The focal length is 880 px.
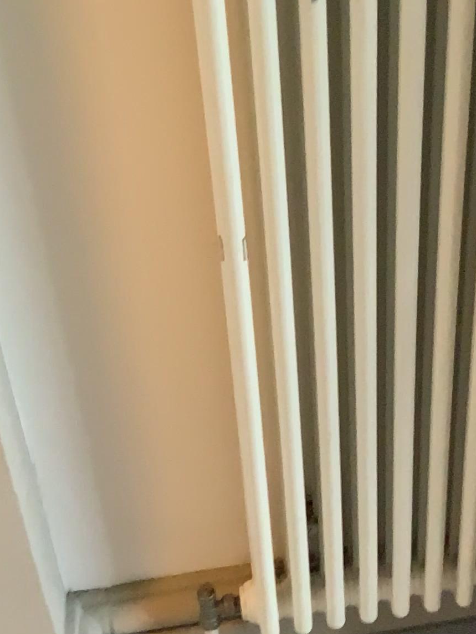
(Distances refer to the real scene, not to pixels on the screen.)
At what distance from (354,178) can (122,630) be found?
2.50 ft

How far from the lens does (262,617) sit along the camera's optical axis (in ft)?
4.04

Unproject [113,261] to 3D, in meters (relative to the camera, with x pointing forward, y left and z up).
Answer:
(1.04, 0.14, 0.07)

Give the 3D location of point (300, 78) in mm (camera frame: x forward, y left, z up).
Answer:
(824, -59, 224)

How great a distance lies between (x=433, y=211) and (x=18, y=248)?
0.47m

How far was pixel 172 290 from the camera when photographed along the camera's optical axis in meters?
1.07

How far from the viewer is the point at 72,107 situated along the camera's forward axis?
0.94 meters

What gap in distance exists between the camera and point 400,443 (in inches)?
42.5

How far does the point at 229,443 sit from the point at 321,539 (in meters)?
0.18

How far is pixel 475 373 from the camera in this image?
105 centimetres

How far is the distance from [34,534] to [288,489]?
0.32 m

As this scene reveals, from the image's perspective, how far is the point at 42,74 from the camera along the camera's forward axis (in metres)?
0.92

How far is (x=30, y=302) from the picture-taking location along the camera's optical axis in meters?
1.05

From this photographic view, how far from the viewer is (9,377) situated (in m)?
1.08

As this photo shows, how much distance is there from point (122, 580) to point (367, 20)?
2.85 feet

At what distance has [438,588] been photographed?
1.20m

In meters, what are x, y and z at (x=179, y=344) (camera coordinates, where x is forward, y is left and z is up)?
(1.11, 0.07, -0.03)

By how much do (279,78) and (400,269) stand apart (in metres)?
0.26
